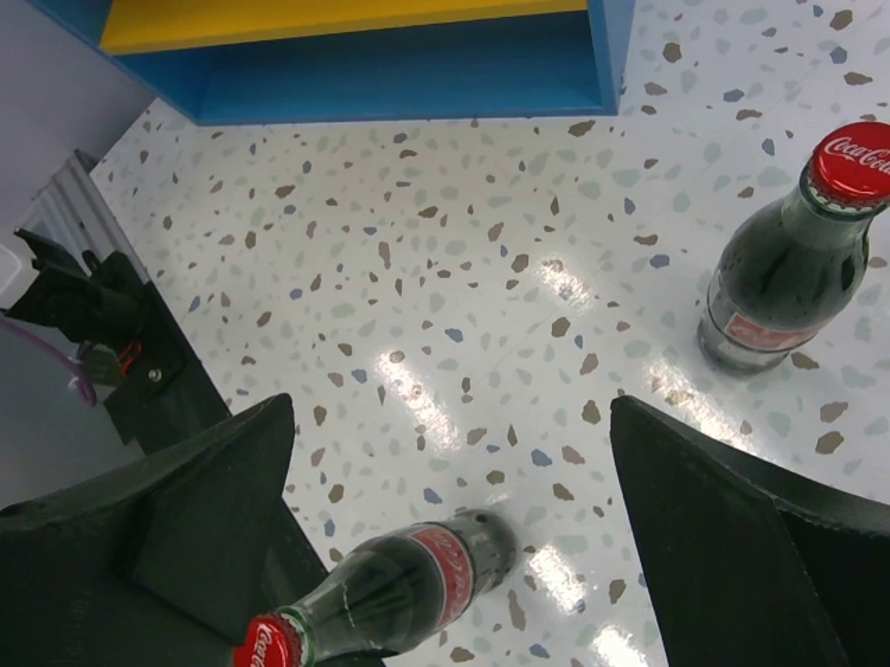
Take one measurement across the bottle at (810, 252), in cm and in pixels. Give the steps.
Physical span ~ 5.6 cm
Opposite edges: (763, 208), (853, 293)
Apparent span = sqrt((853 - 763)**2 + (293 - 208)**2) = 124 px
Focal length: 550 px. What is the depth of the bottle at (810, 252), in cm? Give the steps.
Depth = focal length * physical span / apparent span = 550 * 5.6 / 124 = 24.8 cm
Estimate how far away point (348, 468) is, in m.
0.516
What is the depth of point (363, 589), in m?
0.254
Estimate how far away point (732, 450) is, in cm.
10.2
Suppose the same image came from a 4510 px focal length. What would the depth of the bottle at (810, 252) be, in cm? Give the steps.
Depth = focal length * physical span / apparent span = 4510 * 5.6 / 124 = 203.7 cm
